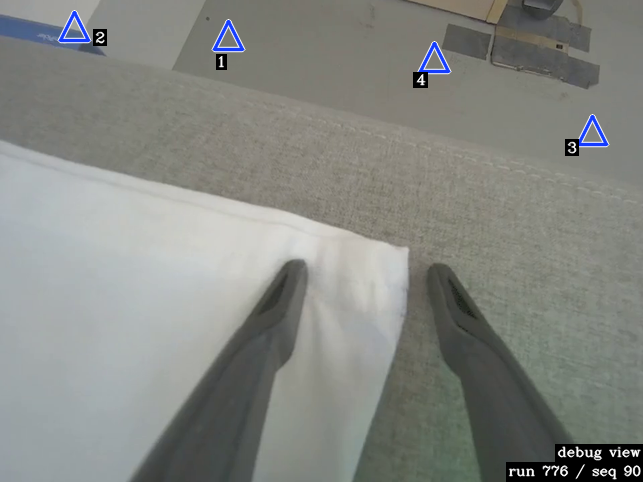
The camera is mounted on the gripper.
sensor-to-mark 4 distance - 52 centimeters
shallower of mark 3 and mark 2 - mark 2
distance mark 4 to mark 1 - 35 centimeters
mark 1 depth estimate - 57 centimeters
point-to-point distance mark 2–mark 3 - 72 centimeters
